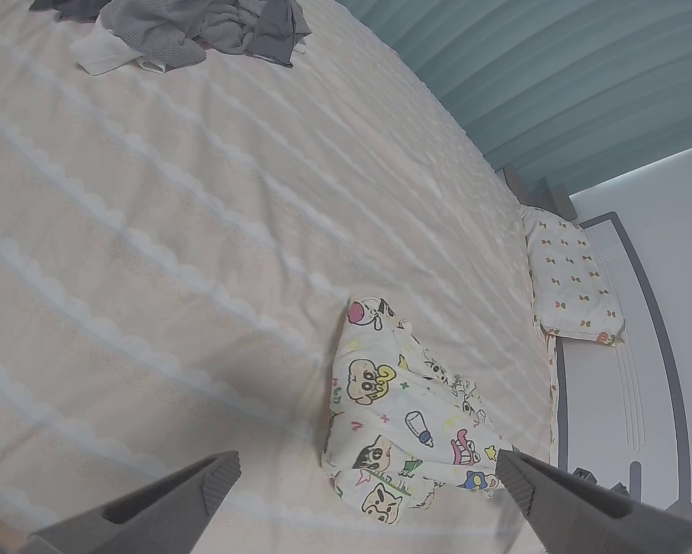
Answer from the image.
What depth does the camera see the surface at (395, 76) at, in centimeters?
The surface at (395, 76) sits about 77.4cm away.

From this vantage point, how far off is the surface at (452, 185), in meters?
Looks like 0.674m.

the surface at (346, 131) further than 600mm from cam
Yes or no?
No

